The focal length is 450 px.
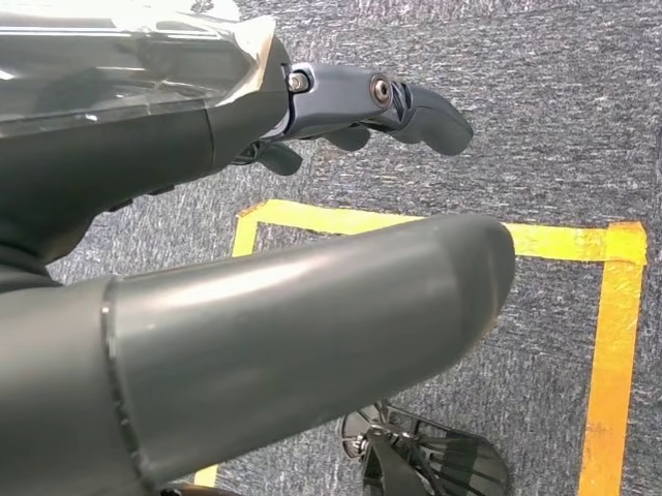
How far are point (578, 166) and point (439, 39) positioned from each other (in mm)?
211

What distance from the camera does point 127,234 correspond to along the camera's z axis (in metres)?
0.663

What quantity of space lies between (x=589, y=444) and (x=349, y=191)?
0.356m

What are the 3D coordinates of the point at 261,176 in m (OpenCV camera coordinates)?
(-0.088, -0.091, 0.578)

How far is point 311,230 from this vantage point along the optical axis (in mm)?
539

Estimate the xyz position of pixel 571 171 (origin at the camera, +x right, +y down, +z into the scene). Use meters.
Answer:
(0.238, -0.076, 0.429)

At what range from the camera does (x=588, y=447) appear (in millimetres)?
403

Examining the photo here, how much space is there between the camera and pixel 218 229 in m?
0.595

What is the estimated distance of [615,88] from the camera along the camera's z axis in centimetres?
41.9

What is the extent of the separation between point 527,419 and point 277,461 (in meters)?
0.294

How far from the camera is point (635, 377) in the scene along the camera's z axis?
1.286 feet

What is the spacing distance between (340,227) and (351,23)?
25.3 centimetres

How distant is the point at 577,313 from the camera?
0.416 meters

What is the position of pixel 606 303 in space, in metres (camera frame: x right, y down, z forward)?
(0.261, 0.053, 0.407)

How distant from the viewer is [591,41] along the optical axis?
433 millimetres

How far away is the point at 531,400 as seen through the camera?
1.402ft

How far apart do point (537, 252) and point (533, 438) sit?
183 millimetres

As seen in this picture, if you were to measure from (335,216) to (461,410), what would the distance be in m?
0.254
